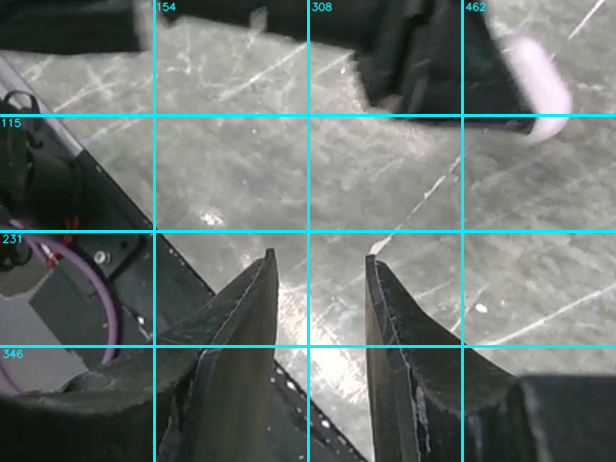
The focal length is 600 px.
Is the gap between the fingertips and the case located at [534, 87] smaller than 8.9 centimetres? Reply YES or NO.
NO
